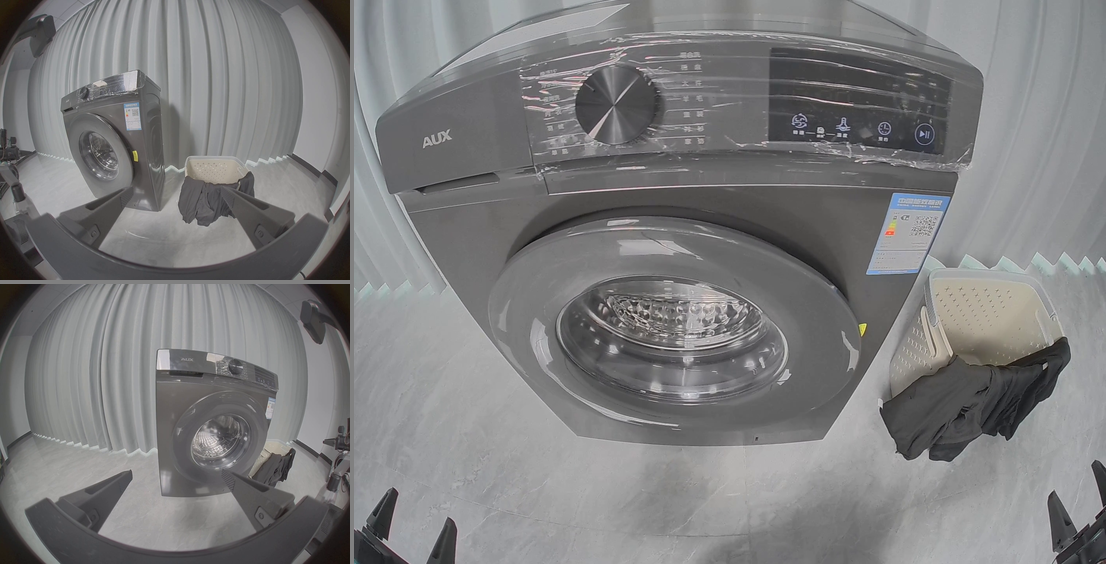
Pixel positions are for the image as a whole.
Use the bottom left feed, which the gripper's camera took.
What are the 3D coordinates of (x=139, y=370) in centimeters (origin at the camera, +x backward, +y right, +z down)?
(-75.2, -31.7, -47.6)

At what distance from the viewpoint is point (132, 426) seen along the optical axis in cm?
97.1

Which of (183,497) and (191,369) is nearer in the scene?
(191,369)

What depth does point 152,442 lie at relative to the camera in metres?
1.052

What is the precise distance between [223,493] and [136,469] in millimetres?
772

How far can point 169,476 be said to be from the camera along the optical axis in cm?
48.3

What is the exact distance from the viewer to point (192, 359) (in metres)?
0.293

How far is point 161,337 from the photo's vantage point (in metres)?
0.647

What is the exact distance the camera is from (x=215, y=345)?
0.712 metres

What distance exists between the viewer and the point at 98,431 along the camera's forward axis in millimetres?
915

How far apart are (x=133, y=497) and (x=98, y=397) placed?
3.082 feet

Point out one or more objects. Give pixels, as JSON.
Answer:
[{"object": "machine", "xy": [215, 422]}]

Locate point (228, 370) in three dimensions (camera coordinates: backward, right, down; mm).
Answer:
(-297, 200, -201)

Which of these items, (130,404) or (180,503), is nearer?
(180,503)

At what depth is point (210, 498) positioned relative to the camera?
55.2cm

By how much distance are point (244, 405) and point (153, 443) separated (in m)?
0.949

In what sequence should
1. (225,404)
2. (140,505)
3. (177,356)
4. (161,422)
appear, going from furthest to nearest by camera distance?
(140,505) → (161,422) → (225,404) → (177,356)

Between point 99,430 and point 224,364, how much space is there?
4.162ft
